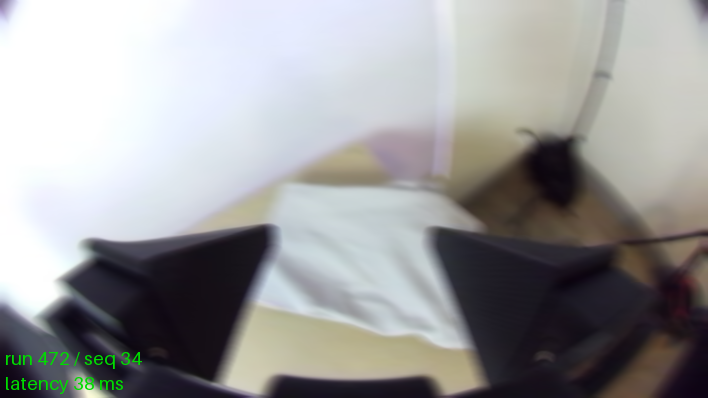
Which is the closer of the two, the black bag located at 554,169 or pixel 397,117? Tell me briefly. Pixel 397,117 is nearer.
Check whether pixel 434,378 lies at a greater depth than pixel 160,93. No.
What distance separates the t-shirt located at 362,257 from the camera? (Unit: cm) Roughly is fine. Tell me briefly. Approximately 31 cm.
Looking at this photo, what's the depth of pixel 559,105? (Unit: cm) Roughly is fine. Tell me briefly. Pixel 559,105 sits about 107 cm away.
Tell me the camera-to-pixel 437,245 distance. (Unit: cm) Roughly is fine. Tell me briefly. Roughly 10 cm.
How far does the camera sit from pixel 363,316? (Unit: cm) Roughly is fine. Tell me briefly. I'd estimate 28 cm.
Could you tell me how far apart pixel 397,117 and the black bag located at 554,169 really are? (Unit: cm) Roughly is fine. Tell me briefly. Somewhere around 118 cm.
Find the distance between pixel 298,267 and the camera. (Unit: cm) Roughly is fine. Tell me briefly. Somewhere near 34 cm.
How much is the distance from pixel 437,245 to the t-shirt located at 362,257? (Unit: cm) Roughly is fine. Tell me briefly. The distance is about 23 cm.
